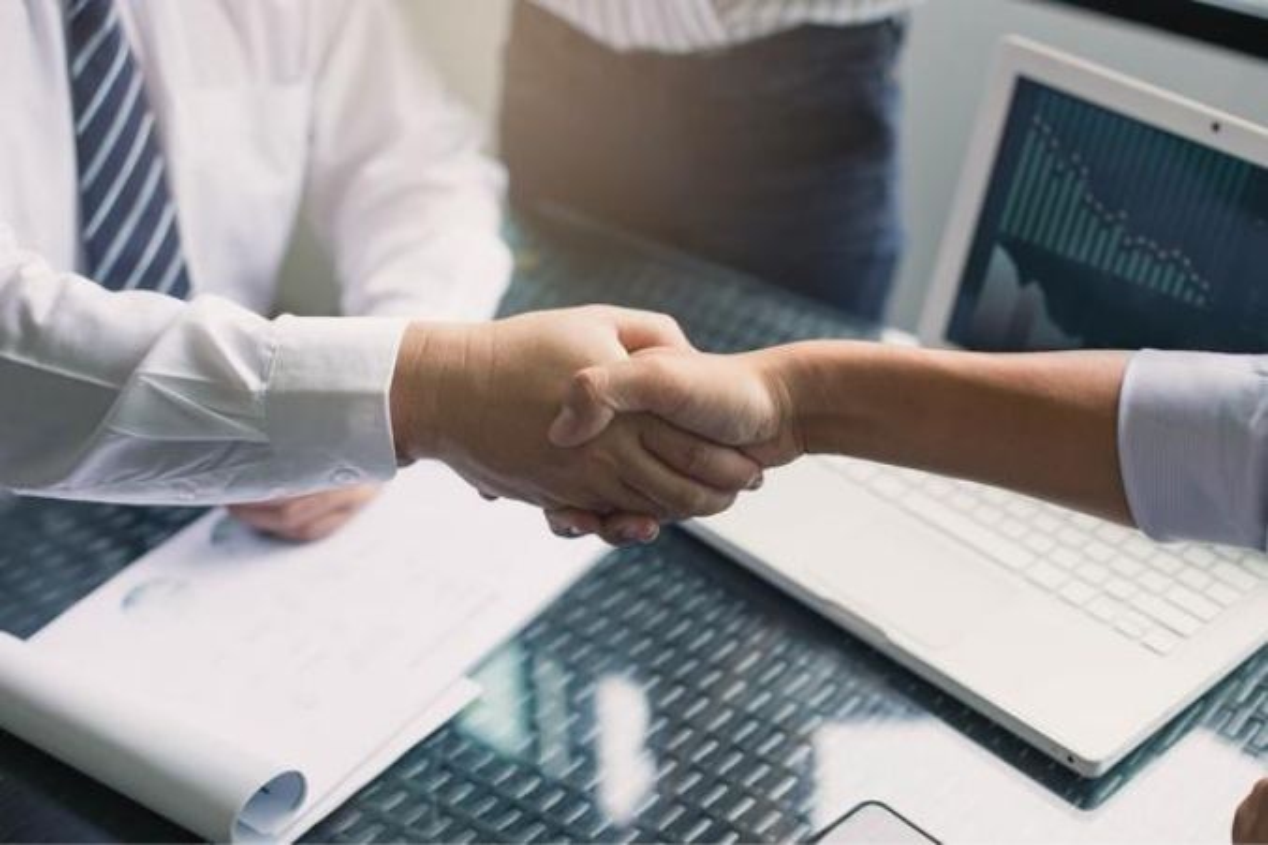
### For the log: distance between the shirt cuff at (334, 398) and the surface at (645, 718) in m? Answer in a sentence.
It's about 0.23 metres.

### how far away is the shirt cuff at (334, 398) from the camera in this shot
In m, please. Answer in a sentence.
The depth is 1.21 metres.

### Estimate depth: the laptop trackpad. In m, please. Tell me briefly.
Around 1.28 metres.

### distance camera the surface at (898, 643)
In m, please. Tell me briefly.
1.25 metres, roughly.

